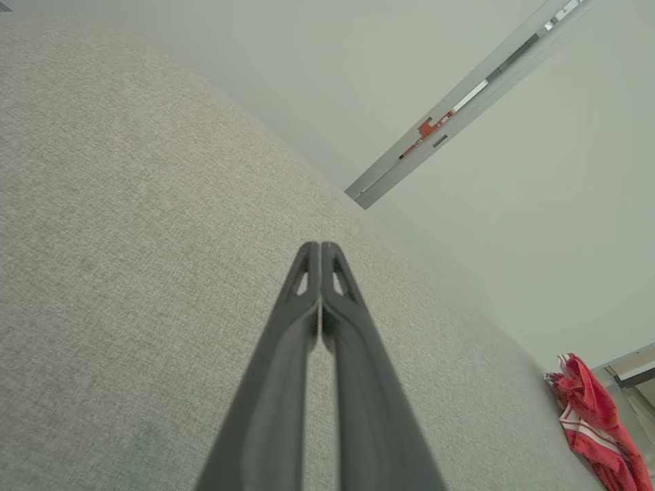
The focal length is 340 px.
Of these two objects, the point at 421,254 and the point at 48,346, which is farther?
the point at 421,254

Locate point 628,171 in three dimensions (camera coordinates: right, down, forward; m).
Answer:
(0.668, -0.164, 0.741)

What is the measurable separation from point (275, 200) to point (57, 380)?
0.756 feet

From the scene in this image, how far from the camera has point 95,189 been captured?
204mm

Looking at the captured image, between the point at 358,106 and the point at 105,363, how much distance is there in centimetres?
67.8

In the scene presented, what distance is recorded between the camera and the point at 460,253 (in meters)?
0.904

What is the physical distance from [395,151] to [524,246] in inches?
16.91

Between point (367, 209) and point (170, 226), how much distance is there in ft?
2.192

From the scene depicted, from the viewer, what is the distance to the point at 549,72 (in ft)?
2.113

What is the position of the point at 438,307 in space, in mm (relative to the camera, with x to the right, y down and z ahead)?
(147, 83, 454)

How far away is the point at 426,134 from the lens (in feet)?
2.412

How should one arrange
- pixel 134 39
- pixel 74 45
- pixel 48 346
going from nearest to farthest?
1. pixel 48 346
2. pixel 74 45
3. pixel 134 39

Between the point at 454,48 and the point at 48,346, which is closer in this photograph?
the point at 48,346

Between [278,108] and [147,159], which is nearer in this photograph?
[147,159]

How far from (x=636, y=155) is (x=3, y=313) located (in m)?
1.026

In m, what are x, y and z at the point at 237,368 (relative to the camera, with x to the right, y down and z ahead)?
(-0.056, 0.076, 0.205)

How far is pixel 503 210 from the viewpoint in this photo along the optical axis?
823mm

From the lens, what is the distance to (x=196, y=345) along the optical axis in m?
0.195

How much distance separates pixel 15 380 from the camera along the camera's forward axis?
0.133m

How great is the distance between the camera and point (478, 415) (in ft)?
1.182

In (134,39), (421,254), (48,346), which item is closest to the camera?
(48,346)

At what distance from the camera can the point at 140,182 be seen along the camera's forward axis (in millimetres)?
232

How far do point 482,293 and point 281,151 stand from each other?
31.22 inches
